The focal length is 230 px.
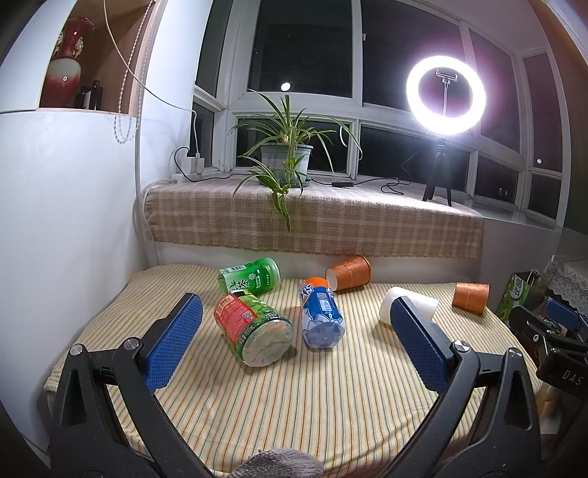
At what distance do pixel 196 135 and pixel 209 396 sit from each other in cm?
118.8

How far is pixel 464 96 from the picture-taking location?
435 mm

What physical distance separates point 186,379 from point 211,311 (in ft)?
0.520

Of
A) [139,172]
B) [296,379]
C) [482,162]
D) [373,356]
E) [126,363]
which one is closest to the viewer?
[126,363]

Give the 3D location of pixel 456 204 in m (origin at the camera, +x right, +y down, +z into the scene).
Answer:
(0.521, -0.091, 0.586)

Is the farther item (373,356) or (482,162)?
(482,162)

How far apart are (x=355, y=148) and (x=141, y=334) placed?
1228 mm

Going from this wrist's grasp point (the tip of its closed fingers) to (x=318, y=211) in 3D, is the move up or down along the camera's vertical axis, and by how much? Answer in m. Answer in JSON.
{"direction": "up", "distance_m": 0.080}

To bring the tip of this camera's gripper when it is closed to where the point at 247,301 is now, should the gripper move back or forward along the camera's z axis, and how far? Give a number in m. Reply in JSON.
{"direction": "forward", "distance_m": 0.167}

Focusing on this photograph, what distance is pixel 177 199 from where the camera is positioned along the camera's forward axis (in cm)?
48.3

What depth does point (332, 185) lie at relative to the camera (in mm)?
699

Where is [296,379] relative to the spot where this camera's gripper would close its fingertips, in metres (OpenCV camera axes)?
(0.003, 0.161, 0.127)

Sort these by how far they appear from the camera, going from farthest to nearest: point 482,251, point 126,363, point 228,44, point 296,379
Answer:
point 228,44 > point 482,251 > point 296,379 > point 126,363

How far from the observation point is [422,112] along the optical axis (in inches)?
21.15

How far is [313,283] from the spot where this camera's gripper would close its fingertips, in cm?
26.6

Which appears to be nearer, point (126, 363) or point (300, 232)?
point (126, 363)

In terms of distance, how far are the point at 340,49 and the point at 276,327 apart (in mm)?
1414

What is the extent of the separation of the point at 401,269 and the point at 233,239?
1.384ft

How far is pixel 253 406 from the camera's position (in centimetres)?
20.9

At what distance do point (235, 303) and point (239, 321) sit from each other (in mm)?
38

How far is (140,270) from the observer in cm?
50.7

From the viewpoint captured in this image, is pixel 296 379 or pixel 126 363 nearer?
pixel 126 363

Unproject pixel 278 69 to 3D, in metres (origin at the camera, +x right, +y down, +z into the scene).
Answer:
(-0.089, -0.926, 1.038)

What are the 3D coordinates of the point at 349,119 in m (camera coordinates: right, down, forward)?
(0.302, -0.620, 1.106)

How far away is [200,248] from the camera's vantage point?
1.723ft

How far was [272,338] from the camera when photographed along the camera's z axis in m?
0.266

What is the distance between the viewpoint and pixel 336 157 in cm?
121.6
